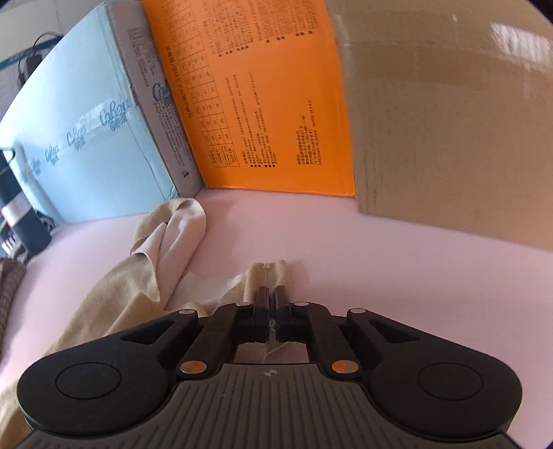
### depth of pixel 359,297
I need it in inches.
6.1

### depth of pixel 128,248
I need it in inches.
10.4

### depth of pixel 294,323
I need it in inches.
3.6

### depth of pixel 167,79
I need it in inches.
8.9

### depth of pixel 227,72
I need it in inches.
7.8

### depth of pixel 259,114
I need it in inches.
8.5

